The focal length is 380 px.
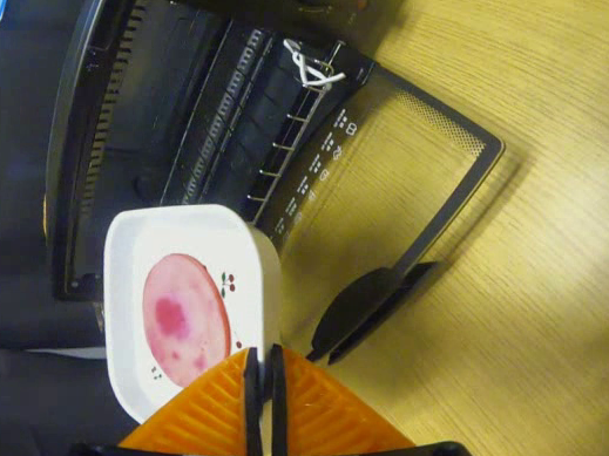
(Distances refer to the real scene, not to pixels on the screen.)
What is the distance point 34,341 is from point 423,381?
0.926 meters

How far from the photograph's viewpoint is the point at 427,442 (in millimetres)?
206

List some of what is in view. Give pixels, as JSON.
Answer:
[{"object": "white tie", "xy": [315, 67]}, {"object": "white square plate", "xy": [189, 231]}, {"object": "wire rack", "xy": [277, 156]}]

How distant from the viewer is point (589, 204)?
15.5 cm

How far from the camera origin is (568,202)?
16.3cm

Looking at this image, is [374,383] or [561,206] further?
[374,383]

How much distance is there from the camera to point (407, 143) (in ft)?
0.761

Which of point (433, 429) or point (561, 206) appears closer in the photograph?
point (561, 206)

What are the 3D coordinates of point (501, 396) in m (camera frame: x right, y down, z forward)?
(0.118, 0.117, 0.179)

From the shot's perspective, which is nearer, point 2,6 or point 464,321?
point 464,321

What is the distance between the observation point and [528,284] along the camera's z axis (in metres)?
0.178

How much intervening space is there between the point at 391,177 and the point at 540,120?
10.6 centimetres

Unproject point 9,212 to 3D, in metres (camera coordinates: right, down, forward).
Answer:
(-0.560, -0.019, 0.562)

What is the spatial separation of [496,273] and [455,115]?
3.97 inches

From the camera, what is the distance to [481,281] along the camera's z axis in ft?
0.648

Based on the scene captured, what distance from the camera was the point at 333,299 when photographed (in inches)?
10.28

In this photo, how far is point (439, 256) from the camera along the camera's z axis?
216 mm

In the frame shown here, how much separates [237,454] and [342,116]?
23.0 centimetres
